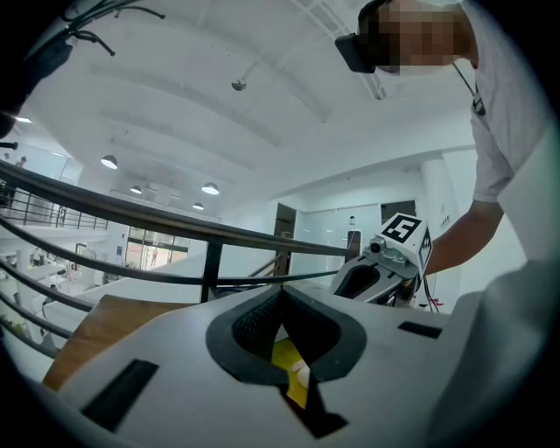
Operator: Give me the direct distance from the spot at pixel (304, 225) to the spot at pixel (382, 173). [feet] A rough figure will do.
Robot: Close to 11 feet.
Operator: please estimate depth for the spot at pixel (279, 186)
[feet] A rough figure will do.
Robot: It's about 11 feet away.
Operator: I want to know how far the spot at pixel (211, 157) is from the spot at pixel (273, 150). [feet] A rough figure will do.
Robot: About 8 feet, straight-line.
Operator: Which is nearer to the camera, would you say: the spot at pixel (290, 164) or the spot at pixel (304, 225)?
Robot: The spot at pixel (290, 164), I think.
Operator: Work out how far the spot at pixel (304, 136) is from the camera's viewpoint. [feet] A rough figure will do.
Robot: About 10 feet from the camera.
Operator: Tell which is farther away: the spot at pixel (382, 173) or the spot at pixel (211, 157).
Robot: The spot at pixel (211, 157) is more distant.
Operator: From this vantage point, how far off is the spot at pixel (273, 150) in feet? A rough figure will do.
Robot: The spot at pixel (273, 150) sits about 13 feet away.
